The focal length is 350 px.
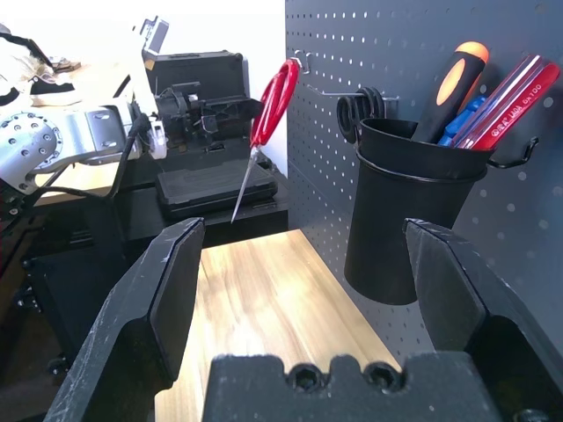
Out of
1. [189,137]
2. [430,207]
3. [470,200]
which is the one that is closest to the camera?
[430,207]

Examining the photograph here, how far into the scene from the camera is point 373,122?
0.824 feet

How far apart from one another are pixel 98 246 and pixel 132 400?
67.7 centimetres

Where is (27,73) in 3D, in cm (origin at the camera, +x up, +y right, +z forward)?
(49.2, -91.6, 126.4)

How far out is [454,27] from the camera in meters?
0.266

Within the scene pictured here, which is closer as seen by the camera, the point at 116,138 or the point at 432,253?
the point at 432,253

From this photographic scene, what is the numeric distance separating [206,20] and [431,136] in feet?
5.294

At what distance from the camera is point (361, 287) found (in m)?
0.250

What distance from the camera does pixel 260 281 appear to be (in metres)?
0.570

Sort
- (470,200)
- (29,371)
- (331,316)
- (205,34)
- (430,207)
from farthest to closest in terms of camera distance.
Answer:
1. (205,34)
2. (29,371)
3. (331,316)
4. (470,200)
5. (430,207)

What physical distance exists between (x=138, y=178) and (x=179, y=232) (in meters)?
1.192

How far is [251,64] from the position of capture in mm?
1317

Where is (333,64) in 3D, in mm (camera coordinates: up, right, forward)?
(187, 73, 454)

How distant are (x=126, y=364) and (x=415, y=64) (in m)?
0.328

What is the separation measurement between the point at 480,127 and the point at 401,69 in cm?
14.9

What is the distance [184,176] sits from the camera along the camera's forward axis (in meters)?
1.088

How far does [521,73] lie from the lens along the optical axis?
19.5cm

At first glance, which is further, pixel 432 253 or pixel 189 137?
pixel 189 137

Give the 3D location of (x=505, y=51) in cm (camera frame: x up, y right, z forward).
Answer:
(10.4, 15.2, 23.2)

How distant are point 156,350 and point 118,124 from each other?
27.5 centimetres

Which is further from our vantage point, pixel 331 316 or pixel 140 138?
pixel 331 316

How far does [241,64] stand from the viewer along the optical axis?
57.54 inches

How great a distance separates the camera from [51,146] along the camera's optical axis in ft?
0.920
